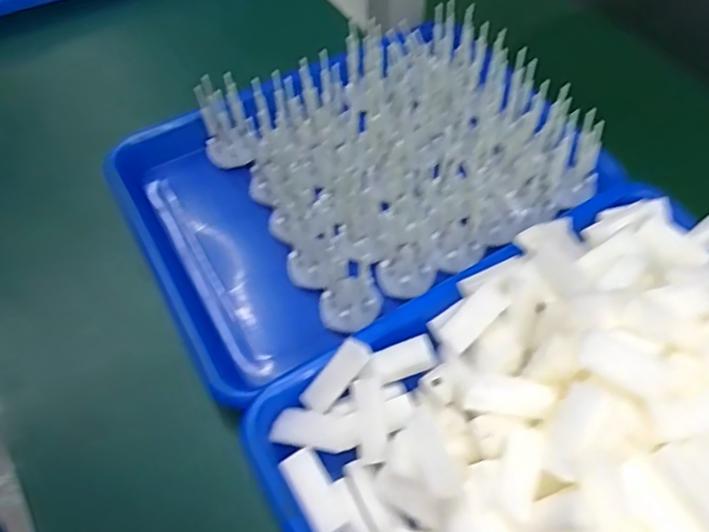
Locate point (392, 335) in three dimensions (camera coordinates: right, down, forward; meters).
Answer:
(0.024, 0.043, 0.386)

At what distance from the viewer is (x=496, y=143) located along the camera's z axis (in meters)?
0.47

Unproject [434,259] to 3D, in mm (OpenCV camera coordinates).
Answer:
(56, -5, 431)

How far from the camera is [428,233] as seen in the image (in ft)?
1.42

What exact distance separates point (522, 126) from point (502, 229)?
9.0 centimetres

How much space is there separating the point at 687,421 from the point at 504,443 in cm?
9.0

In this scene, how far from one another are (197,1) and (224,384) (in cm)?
47.1

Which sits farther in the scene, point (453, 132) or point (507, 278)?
point (453, 132)

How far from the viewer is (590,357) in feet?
1.00

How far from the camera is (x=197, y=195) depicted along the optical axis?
0.50 m

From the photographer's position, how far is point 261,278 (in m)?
0.45

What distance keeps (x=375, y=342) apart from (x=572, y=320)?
118 mm

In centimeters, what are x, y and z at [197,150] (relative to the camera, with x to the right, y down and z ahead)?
(-12.7, -9.4, 50.8)

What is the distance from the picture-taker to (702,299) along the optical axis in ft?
1.05

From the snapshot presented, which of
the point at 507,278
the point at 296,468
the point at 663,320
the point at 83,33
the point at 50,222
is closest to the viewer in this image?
the point at 663,320

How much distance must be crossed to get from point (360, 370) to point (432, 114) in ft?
0.76

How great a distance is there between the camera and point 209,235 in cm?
48.0

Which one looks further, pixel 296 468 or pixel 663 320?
pixel 296 468

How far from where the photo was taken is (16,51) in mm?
620

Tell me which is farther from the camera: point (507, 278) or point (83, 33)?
point (83, 33)

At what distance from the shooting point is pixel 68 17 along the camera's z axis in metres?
0.65

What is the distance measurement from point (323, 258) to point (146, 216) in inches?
5.28

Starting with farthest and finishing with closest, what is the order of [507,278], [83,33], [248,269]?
[83,33], [248,269], [507,278]
